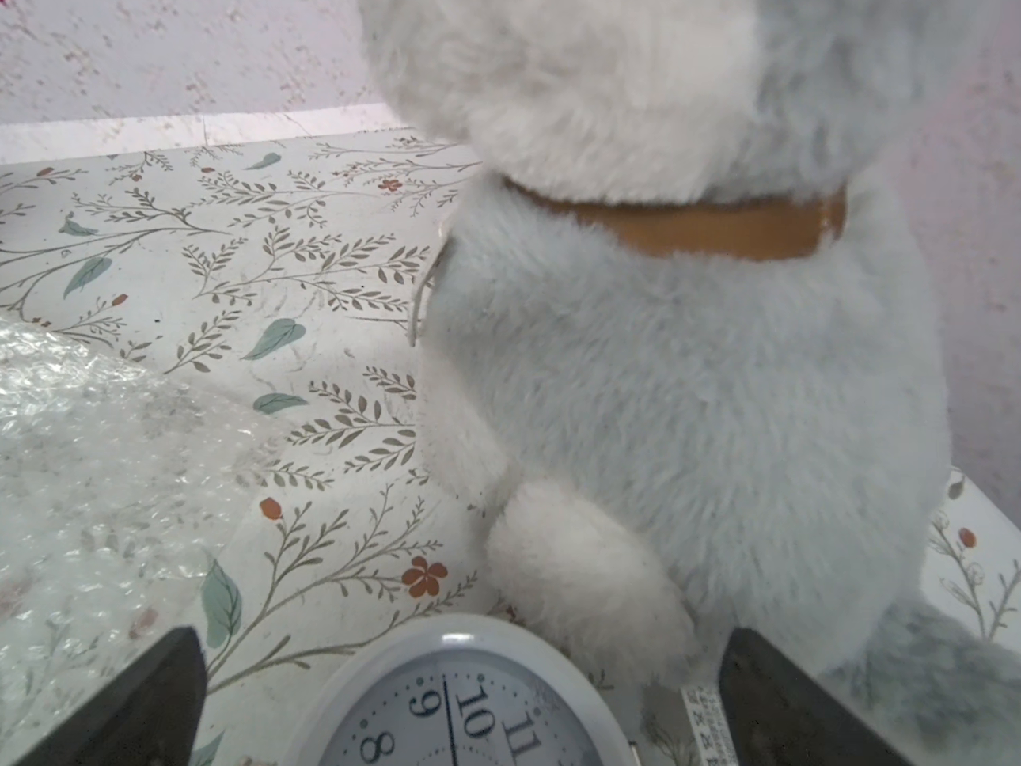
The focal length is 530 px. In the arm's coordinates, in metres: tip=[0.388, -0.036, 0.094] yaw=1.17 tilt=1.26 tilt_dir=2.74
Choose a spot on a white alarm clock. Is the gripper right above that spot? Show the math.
White alarm clock: at (462, 740)
Going straight down, the gripper lands at: (463, 731)
Gap right in the image ≈ 0.000 m
Gap up in the image ≈ -0.002 m
Image right, in the arm's axes = (cos(yaw), sin(yaw)) = (cos(1.17), sin(1.17)) = (0.390, 0.921)
Image up, in the arm's axes = (-sin(yaw), cos(yaw)) = (-0.921, 0.390)
Move = gap right × image right + gap up × image up = 0.000 × (0.390, 0.921) + (-0.002) × (-0.921, 0.390) = (0.002, -0.001) m
Target = tip + move = (0.388, -0.036) + (0.002, -0.001) = (0.390, -0.037) m
Length of the move = √(0.002² + (-0.001)²) = 0.002 m
Lined up (within 0.02 m)? 0.002 < 0.02, so yes
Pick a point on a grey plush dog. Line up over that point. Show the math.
Grey plush dog: at (688, 414)
Going straight down, the gripper lands at: (463, 731)
Gap right in the image ≈ 0.046 m
Gap up in the image ≈ 0.038 m
Image right, in the arm's axes = (cos(yaw), sin(yaw)) = (cos(1.17), sin(1.17)) = (0.390, 0.921)
Image up, in the arm's axes = (-sin(yaw), cos(yaw)) = (-0.921, 0.390)
Move = gap right × image right + gap up × image up = 0.046 × (0.390, 0.921) + 0.038 × (-0.921, 0.390) = (-0.017, 0.057) m
Target = tip + move = (0.388, -0.036) + (-0.017, 0.057) = (0.371, 0.021) m
Length of the move = √((-0.017)² + 0.057²) = 0.059 m
Lined up already (within 0.02 m)? 0.059 ≥ 0.02, so no
